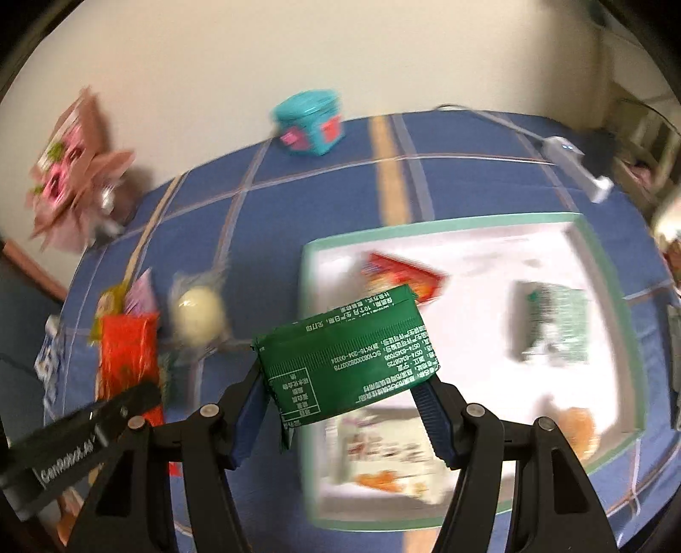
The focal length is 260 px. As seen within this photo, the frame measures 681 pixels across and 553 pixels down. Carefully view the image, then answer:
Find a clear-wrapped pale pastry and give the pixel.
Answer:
(197, 314)

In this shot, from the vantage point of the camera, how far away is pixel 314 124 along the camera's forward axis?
0.985 feet

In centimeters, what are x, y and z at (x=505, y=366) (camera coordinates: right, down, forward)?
(12.9, 5.7, 16.7)

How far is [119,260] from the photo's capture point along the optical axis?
1.237ft

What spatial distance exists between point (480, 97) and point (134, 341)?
1.928 ft

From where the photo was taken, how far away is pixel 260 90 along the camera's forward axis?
0.334 metres

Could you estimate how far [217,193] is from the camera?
0.366 metres

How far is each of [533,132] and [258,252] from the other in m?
0.481

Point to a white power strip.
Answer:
(575, 168)

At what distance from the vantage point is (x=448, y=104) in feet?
1.125

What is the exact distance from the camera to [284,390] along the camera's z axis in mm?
93

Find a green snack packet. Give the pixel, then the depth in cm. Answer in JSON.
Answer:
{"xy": [346, 357], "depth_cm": 9.6}

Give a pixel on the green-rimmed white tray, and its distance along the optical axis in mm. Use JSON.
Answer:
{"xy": [489, 312], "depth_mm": 190}

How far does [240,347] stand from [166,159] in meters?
0.489

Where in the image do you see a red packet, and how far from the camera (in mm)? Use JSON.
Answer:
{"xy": [404, 276], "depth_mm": 180}

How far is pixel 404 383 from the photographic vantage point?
0.302ft

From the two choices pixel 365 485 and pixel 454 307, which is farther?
pixel 454 307

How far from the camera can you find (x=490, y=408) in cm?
15.7

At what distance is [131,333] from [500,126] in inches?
21.70

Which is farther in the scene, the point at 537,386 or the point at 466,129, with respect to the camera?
the point at 466,129

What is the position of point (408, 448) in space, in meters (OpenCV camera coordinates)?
(0.046, 0.102, 0.144)
